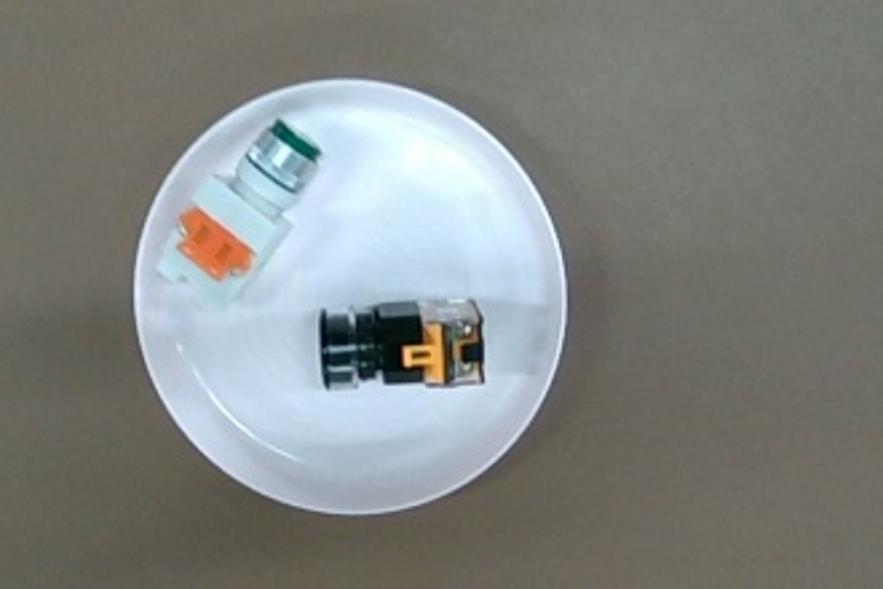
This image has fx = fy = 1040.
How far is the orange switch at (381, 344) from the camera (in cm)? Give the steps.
Physical size ≈ 6.6 cm
Edge pixels: (319, 346), (482, 342)
Apparent size = √((482 − 319)² + (346 − 342)²) = 163 px
Depth = focal length × physical size ÷ apparent size = 1040 × 6.6 ÷ 163 = 42.1 cm
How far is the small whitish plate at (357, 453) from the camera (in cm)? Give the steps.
Physical size ≈ 18.6 cm
Edge pixels: (303, 83), (398, 509)
Apparent size = √((398 − 303)² + (509 − 83)²) = 436 px
Depth = focal length × physical size ÷ apparent size = 1040 × 18.6 ÷ 436 = 44.4 cm
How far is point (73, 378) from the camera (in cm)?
47.3
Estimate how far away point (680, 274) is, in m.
0.44
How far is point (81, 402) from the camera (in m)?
0.47
